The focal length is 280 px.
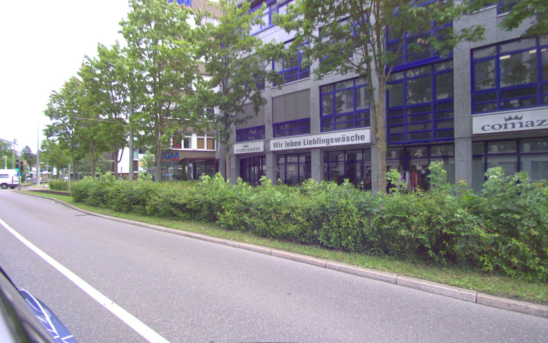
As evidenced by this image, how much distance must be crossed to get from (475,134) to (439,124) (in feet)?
5.66

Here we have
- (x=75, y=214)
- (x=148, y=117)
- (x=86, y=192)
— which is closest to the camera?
(x=75, y=214)

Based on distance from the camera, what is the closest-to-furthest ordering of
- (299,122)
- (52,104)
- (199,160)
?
(299,122)
(199,160)
(52,104)

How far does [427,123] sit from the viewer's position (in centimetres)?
1384

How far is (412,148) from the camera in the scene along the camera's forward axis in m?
16.5

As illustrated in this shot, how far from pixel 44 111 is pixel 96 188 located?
29.4 m

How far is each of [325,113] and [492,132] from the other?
8.72m

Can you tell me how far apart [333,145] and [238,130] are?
8.27m

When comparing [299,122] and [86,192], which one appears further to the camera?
[299,122]

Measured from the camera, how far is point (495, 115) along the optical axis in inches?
453

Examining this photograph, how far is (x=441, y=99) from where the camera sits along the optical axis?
530 inches

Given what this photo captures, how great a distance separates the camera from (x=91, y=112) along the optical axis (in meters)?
30.7

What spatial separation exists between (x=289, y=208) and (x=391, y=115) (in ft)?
36.7

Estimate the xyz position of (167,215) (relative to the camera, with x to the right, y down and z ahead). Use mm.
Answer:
(-3449, 1481, 9559)

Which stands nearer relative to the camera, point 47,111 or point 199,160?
point 199,160

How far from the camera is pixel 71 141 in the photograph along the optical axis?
35.9 meters

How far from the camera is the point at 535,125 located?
10705 millimetres

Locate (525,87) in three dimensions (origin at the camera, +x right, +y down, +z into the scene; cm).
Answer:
(1011, -317, 1124)

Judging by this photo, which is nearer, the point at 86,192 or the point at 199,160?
the point at 86,192

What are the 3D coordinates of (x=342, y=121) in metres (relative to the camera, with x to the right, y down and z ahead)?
(4.17, -2.74, 16.23)

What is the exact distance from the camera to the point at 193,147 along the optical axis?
32.2 m

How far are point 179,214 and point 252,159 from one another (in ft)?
54.8

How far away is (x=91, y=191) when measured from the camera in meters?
14.2
